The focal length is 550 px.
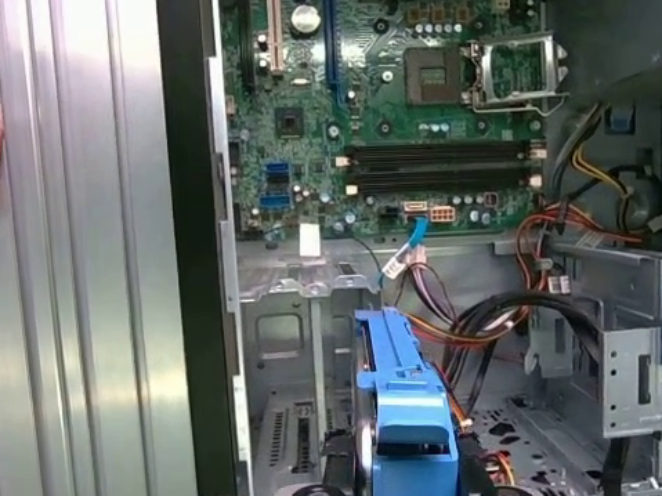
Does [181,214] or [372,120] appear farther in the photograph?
[372,120]

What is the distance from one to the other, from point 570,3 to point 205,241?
1.034 ft

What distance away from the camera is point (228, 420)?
0.272 meters

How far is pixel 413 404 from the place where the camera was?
0.135 metres

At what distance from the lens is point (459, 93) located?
1.370 ft

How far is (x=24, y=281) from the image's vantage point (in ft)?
1.439

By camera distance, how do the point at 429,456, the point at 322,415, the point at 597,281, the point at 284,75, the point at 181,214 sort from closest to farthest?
the point at 429,456
the point at 181,214
the point at 322,415
the point at 597,281
the point at 284,75

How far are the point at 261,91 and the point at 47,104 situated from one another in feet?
0.538

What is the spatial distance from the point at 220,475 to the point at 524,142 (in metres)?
0.317

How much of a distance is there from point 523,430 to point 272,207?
0.256 metres

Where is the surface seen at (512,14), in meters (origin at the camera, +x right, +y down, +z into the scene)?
(0.140, -0.181, 0.415)

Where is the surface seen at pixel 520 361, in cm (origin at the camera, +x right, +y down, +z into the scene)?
(16.2, 9.7, 45.7)

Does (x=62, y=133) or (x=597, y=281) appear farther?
(x=62, y=133)

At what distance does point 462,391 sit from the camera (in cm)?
45.1

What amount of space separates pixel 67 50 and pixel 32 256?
16.0 centimetres

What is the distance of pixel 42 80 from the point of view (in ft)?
1.396

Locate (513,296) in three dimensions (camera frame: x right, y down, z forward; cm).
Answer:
(13.1, 3.5, 38.5)

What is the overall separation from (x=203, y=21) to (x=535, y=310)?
294 millimetres

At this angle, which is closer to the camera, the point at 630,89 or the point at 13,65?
the point at 630,89

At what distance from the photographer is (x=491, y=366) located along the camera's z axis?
0.457 meters

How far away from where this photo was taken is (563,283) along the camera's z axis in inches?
15.51

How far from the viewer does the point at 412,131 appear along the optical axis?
42.1 centimetres

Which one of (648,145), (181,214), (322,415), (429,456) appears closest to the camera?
(429,456)
